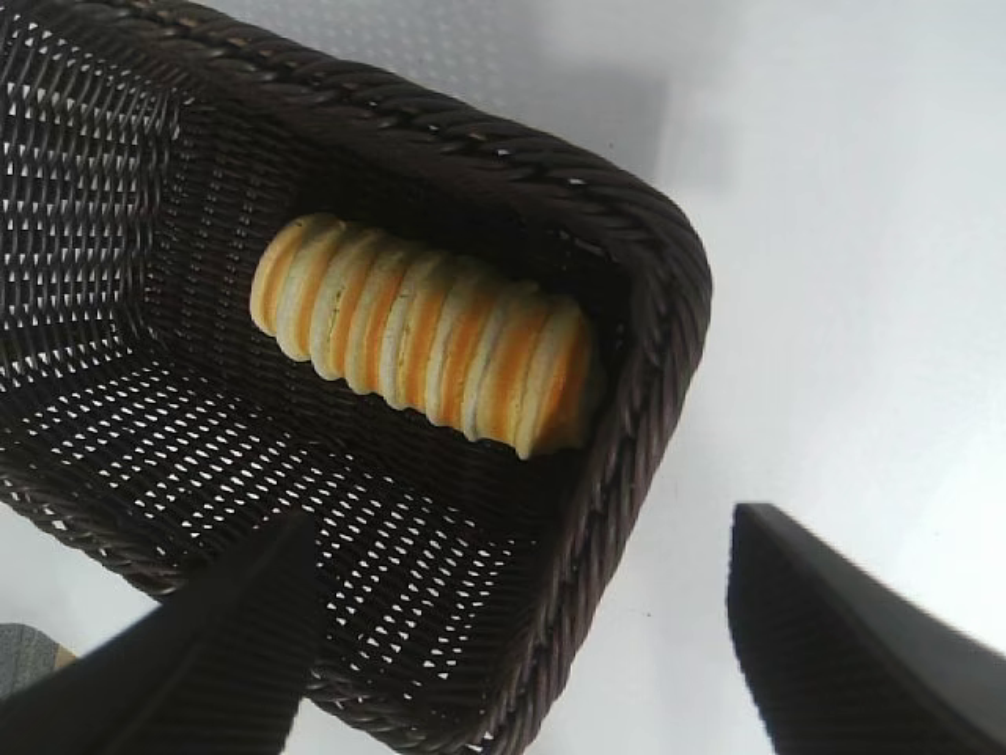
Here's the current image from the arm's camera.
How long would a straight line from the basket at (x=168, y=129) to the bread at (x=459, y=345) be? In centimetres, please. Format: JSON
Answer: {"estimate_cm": 17.2}
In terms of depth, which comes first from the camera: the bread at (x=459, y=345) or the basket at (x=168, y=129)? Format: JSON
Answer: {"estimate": "bread"}
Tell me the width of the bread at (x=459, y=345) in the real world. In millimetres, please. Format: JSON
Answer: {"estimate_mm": 58}
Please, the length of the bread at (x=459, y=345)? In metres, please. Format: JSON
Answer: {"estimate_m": 0.132}
